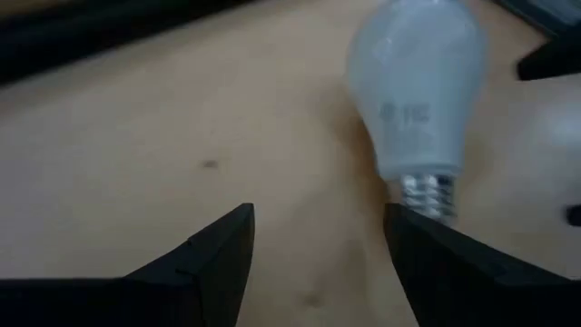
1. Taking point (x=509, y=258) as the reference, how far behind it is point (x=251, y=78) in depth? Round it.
Approx. 11 cm.
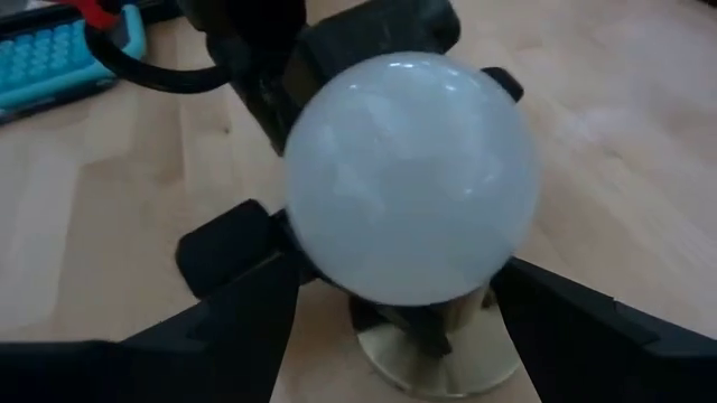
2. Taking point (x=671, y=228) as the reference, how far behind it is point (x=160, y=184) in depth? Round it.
Approx. 6 cm.
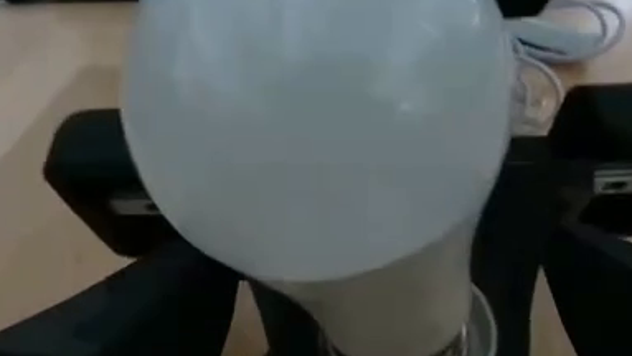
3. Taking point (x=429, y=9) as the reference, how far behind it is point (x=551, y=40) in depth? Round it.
Approx. 28 cm.
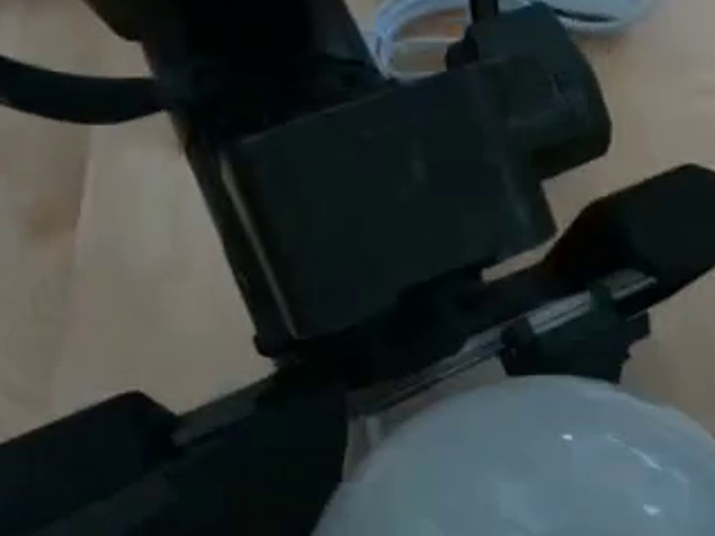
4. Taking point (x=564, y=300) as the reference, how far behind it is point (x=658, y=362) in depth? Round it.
Approx. 6 cm.
